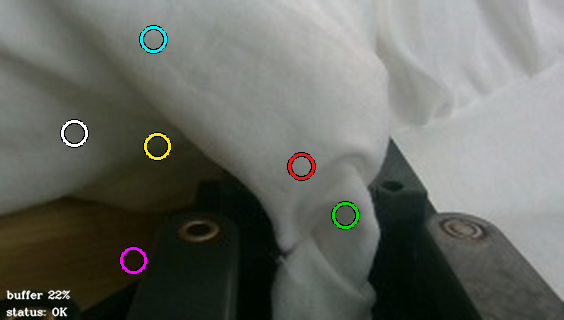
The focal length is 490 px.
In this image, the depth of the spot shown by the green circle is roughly 7.6 centimeters.
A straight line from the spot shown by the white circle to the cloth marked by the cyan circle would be 2.5 centimeters long.
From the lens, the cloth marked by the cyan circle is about 7.1 centimeters away.
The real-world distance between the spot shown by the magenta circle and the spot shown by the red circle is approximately 4.7 centimeters.
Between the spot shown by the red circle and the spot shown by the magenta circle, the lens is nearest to the spot shown by the red circle.
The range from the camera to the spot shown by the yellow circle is 8.9 centimeters.
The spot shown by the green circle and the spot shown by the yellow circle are 3.7 centimeters apart.
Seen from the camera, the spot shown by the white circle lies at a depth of 8.3 centimeters.
